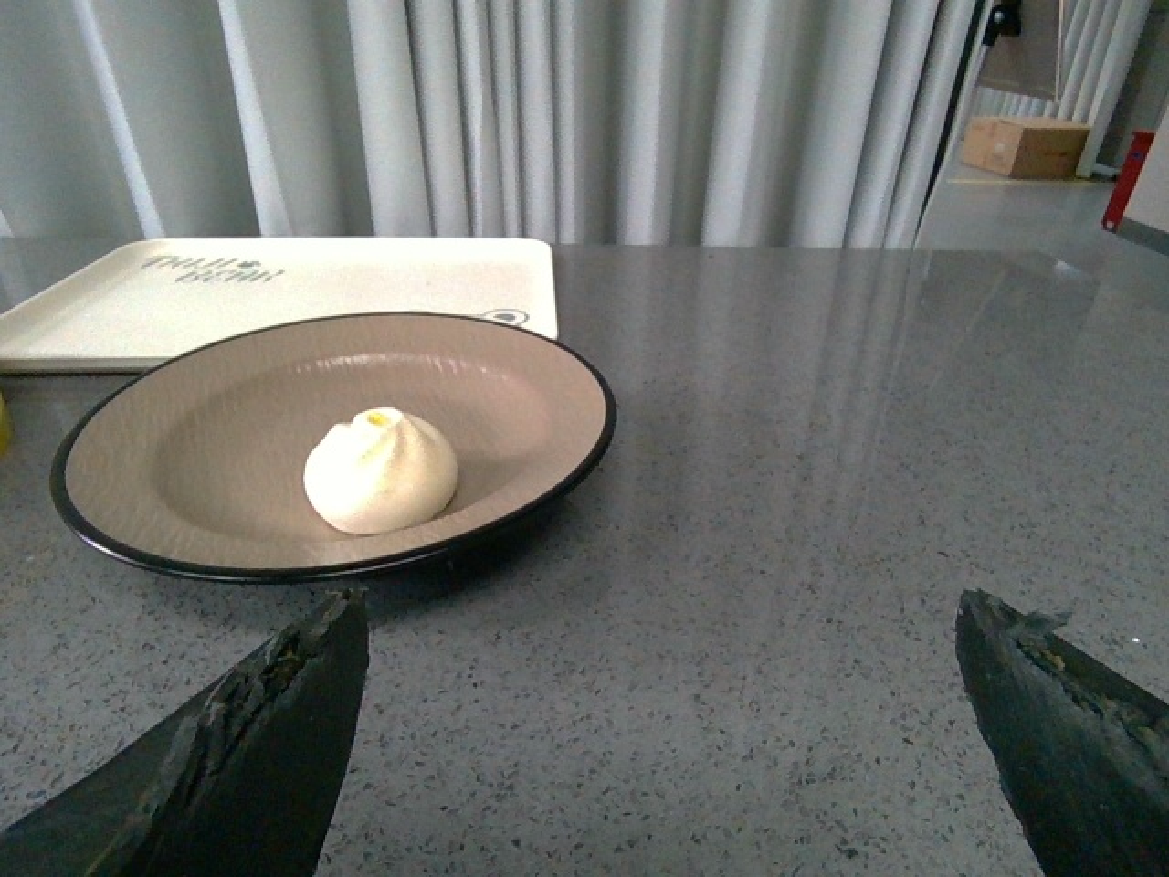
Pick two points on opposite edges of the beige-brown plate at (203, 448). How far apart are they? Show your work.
Physical span ≈ 21.0 cm
Edge pixels: (51, 493), (614, 404)
Span in pixels = √((614 − 51)² + (493 − 404)²) = 570 px
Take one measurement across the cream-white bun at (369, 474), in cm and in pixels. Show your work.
Physical span ≈ 5.7 cm
Edge pixels: (307, 496), (452, 447)
Span in pixels = √((452 − 307)² + (496 − 447)²) = 153 px
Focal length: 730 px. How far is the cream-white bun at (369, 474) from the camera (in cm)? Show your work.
Distance = focal length × physical span / span in pixels = 730 × 5.7 / 153 = 27.2 cm
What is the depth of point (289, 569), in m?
0.22
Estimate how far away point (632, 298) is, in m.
0.59
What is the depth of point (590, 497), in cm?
34.1
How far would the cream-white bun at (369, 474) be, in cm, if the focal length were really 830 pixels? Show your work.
Distance = focal length × physical span / span in pixels = 830 × 5.7 / 153 = 30.9 cm
